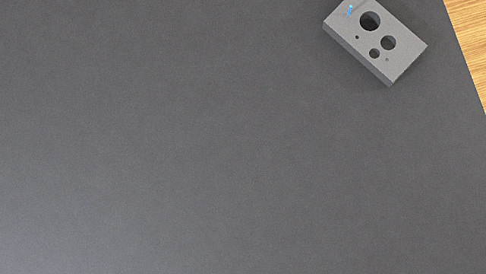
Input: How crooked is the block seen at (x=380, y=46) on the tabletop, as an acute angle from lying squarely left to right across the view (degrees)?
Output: 44
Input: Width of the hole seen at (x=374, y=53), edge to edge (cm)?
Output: 1.9
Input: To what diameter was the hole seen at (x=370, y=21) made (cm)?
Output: 3.8
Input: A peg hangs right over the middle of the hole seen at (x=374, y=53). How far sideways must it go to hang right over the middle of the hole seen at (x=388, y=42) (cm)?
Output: 3.2
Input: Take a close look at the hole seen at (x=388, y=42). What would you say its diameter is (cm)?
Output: 2.8
